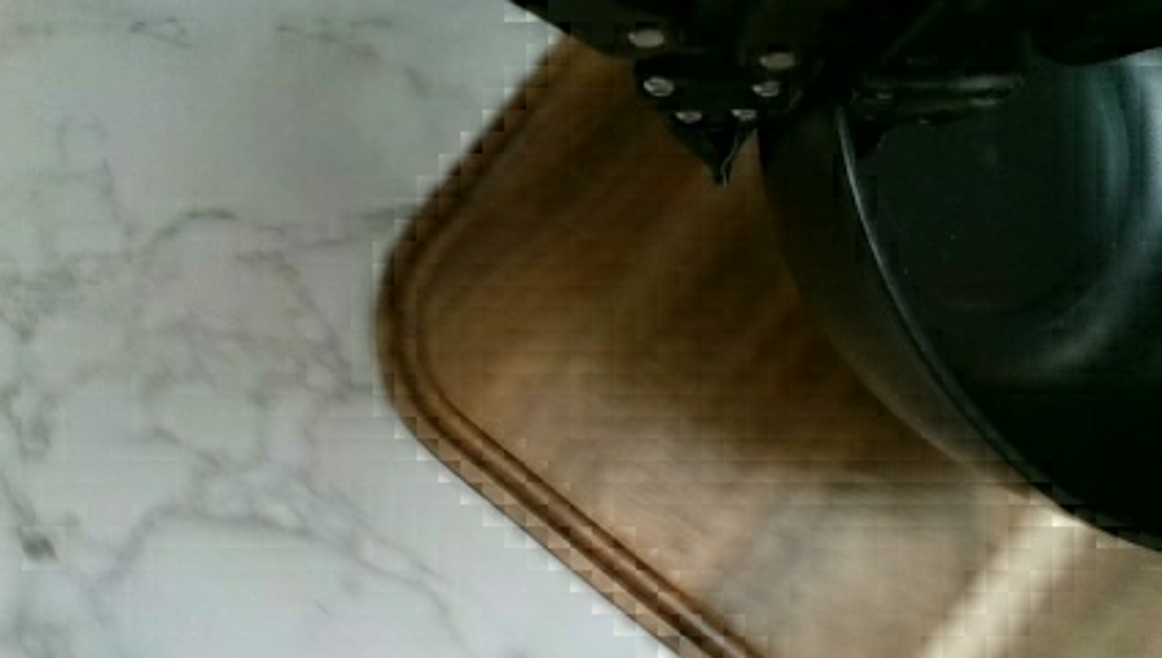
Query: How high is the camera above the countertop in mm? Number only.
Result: 291
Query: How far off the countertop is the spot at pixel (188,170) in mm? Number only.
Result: 0
